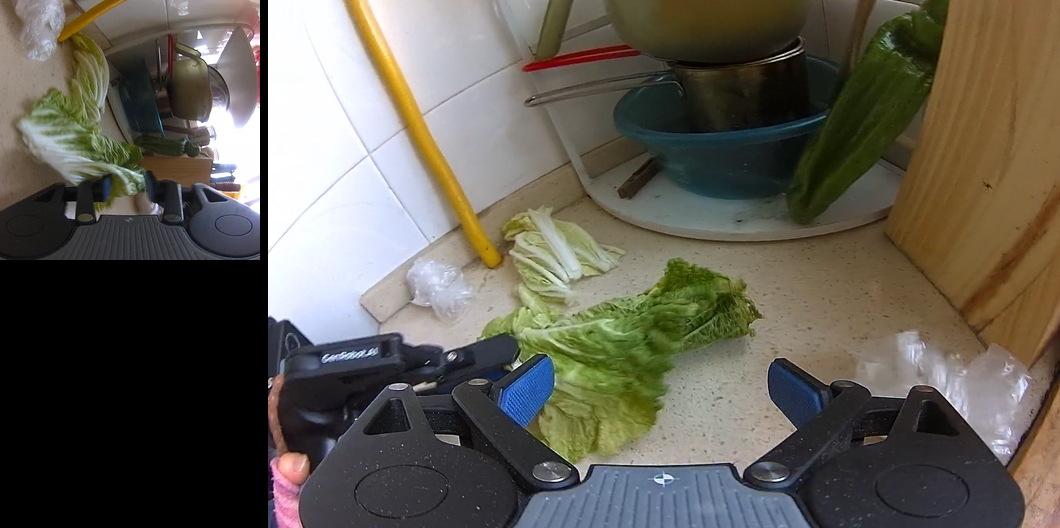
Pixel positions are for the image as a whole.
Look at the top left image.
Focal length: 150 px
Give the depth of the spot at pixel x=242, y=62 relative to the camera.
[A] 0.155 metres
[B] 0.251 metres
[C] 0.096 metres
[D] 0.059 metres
B
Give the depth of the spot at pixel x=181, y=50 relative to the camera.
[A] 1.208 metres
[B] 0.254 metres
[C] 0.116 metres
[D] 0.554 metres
B
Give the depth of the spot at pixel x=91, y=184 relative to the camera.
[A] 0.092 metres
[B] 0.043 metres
A
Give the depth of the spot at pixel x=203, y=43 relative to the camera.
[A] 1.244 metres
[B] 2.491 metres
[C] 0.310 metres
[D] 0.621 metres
C
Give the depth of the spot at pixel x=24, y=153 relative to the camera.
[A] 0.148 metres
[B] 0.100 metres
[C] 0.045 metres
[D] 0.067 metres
B
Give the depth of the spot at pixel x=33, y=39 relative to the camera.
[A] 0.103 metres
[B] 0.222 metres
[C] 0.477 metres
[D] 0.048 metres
A
